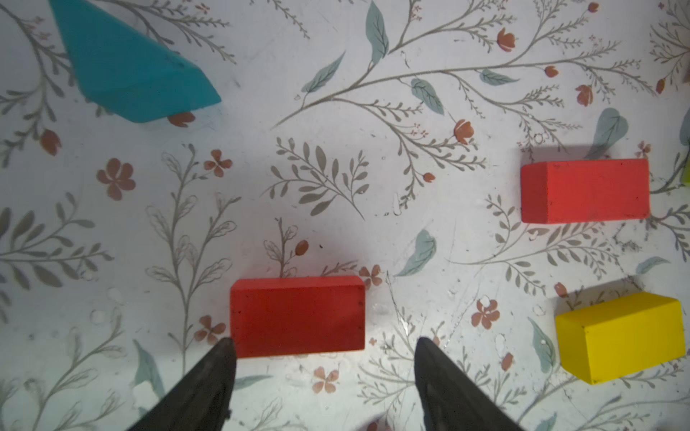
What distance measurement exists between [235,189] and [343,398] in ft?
0.372

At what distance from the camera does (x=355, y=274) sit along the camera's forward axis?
123 mm

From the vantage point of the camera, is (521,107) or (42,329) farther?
(521,107)

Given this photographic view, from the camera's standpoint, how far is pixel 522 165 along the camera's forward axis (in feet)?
0.433

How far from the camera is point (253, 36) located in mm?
117

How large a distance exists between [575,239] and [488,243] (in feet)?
0.175

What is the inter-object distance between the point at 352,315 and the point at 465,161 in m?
0.095

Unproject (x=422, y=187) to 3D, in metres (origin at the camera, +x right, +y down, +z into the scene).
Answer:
(0.049, -0.013, 0.126)

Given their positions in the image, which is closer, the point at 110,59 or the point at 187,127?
the point at 110,59

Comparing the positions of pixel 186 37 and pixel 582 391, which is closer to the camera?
pixel 186 37

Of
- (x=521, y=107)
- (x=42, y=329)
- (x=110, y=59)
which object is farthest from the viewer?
(x=521, y=107)

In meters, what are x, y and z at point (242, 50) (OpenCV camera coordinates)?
(-0.041, -0.074, 0.117)

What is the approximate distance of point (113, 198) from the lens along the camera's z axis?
0.111m

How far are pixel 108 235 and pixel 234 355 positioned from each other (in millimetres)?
79

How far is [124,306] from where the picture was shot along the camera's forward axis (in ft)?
0.365

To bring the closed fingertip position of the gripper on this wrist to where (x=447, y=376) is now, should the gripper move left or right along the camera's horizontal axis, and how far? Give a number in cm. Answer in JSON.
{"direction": "right", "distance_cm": 3.5}

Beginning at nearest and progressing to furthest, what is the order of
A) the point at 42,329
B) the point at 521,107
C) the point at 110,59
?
the point at 110,59, the point at 42,329, the point at 521,107

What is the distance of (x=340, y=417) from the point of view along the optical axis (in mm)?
124

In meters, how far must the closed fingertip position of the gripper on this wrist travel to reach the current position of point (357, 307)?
0.019

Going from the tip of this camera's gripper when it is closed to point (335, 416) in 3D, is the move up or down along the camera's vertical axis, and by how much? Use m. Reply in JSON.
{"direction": "down", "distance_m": 0.047}

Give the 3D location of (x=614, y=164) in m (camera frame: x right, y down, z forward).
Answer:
(0.145, -0.023, 0.122)

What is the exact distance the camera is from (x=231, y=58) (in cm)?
11.6

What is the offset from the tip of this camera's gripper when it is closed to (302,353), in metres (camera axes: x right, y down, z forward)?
(-0.011, 0.004, 0.005)

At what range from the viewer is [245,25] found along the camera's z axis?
11.7 cm

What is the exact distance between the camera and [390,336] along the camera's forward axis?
0.126 m

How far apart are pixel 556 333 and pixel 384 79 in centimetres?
16.3
